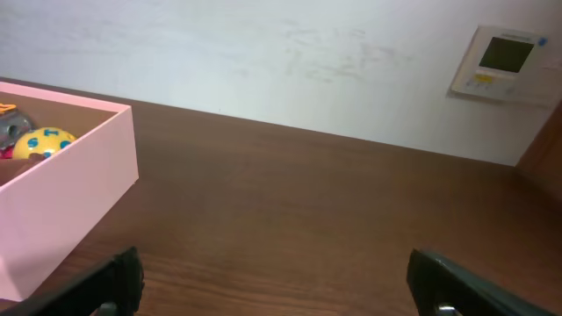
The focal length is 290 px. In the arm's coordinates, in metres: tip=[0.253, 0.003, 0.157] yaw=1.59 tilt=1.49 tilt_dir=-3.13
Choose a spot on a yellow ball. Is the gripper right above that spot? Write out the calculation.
Yellow ball: at (44, 140)
Going straight down, the gripper lands: below the image
Gap right in the image ~ -0.244 m
Gap up in the image ~ 0.210 m
Image right, in the arm's axes = (cos(yaw), sin(yaw)) = (cos(1.59), sin(1.59)) = (-0.019, 1.000)
Image up, in the arm's axes = (-sin(yaw), cos(yaw)) = (-1.000, -0.019)
Move = gap right * image right + gap up * image up = -0.244 * (-0.019, 1.000) + 0.210 * (-1.000, -0.019) = (-0.205, -0.248) m
New position = tip + move = (0.253, 0.003) + (-0.205, -0.248) = (0.048, -0.245) m
Distance to move = sqrt((-0.205)**2 + (-0.248)**2) = 0.322 m
Lined up (within 0.02 m)? 0.322 >= 0.02, so no
